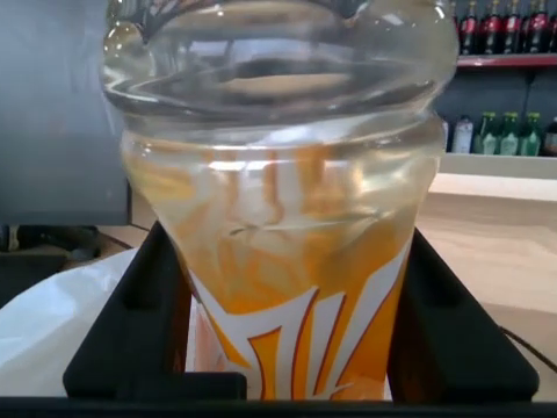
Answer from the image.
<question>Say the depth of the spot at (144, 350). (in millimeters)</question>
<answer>69 mm.</answer>
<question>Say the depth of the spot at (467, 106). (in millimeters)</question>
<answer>1730 mm.</answer>
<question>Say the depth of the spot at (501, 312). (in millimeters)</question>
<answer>456 mm.</answer>
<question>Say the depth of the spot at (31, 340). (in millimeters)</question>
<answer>161 mm.</answer>
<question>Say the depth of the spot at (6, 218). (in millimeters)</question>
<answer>410 mm.</answer>
